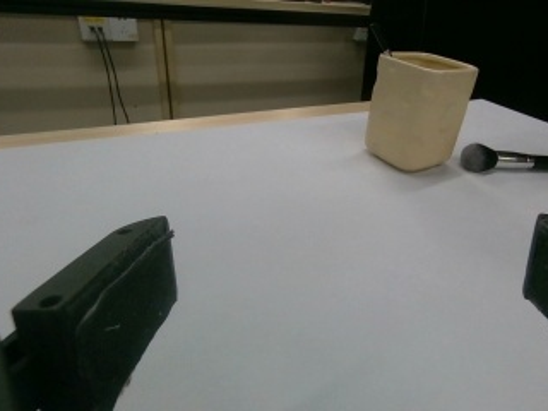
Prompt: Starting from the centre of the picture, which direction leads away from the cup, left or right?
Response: left

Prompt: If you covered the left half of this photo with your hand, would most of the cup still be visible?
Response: yes

